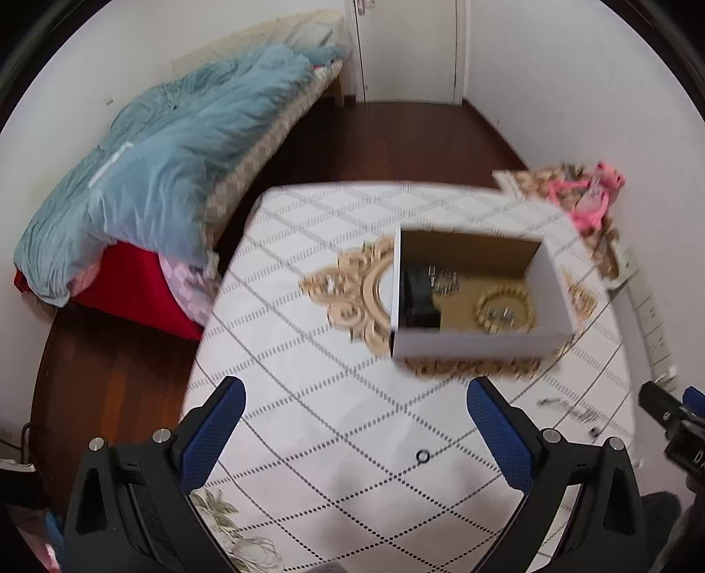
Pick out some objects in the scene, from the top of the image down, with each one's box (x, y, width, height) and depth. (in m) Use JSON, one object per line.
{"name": "white cardboard box", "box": [390, 227, 187, 133], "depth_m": 0.222}
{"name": "beaded bracelet", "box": [475, 285, 60, 48], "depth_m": 0.270}
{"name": "small black ring", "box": [416, 449, 15, 15], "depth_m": 0.213}

